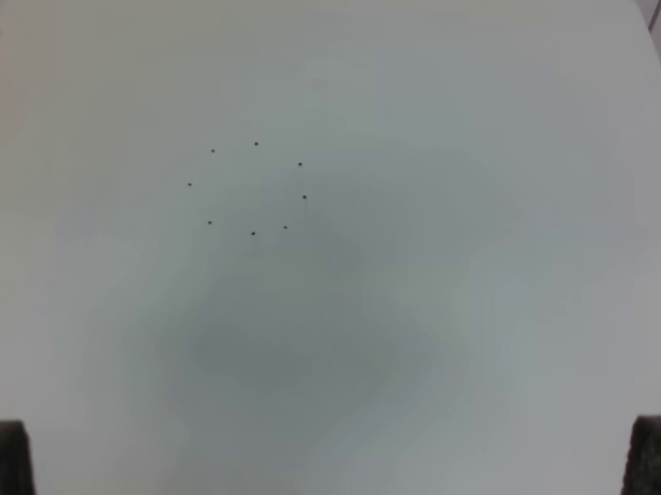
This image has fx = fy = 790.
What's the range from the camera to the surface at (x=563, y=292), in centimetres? about 48.1 cm
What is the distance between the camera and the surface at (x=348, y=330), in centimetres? about 45.4 cm
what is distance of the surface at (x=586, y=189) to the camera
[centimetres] about 54.1 cm
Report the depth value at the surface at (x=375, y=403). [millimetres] about 423 mm
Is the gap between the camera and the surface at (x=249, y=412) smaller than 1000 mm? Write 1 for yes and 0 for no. 1
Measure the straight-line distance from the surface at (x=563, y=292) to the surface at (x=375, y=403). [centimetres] about 14.1 cm
